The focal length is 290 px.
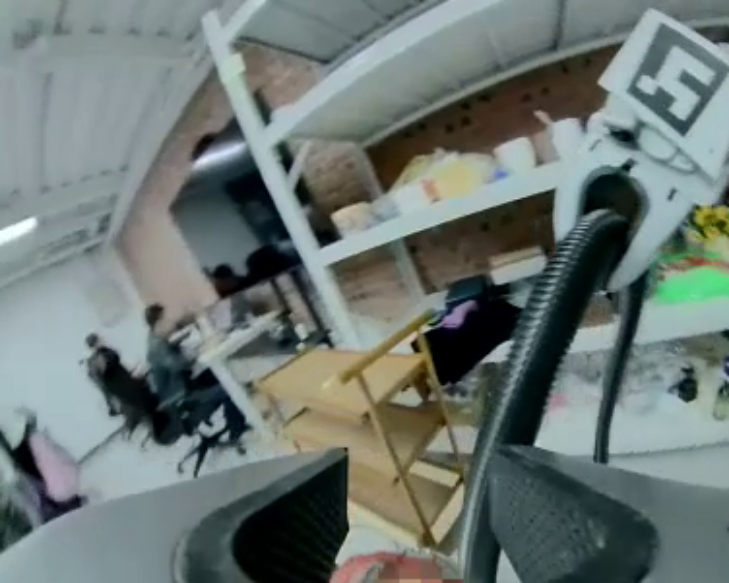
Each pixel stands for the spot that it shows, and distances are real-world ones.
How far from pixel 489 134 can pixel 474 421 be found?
1207 mm

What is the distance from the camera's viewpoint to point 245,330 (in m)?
2.04

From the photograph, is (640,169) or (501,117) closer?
(640,169)

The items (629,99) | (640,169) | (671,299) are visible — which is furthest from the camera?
(671,299)

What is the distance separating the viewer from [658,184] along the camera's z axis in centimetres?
13.6

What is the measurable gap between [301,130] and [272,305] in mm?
1554

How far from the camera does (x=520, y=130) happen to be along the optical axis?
41.05 inches

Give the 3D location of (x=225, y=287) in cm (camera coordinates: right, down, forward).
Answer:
(-87.2, -2.9, 181.8)

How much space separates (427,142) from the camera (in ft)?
4.16

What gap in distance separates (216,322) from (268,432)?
1.02 metres

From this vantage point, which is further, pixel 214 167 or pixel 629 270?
pixel 214 167

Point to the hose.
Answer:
(543, 334)

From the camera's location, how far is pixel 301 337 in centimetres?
160.9

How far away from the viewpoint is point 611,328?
1.918 feet

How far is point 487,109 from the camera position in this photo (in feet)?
3.53

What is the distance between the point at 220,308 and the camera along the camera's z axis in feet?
7.41

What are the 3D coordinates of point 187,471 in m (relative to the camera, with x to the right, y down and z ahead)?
(-1.438, 1.367, 1.966)

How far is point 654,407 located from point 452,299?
2.734 ft
